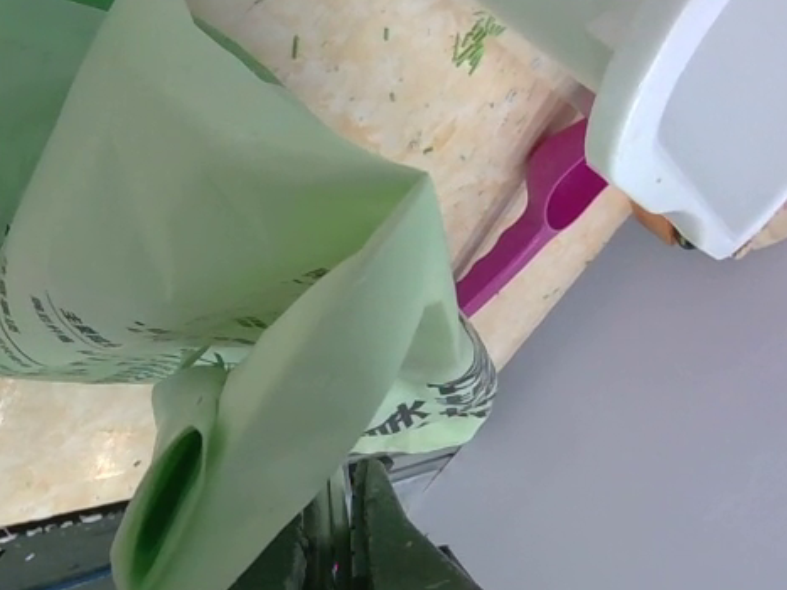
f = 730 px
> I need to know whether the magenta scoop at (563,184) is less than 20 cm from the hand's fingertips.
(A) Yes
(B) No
B
